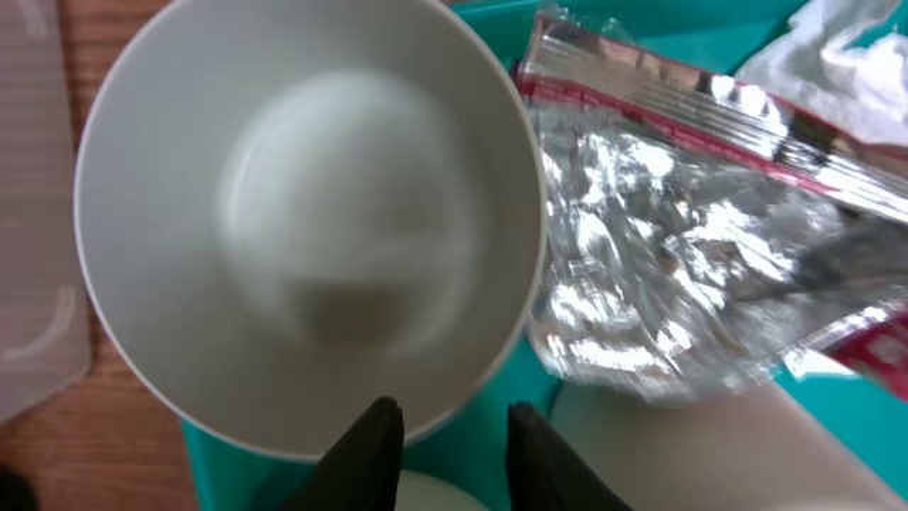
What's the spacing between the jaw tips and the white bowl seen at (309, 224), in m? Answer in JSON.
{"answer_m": 0.091}
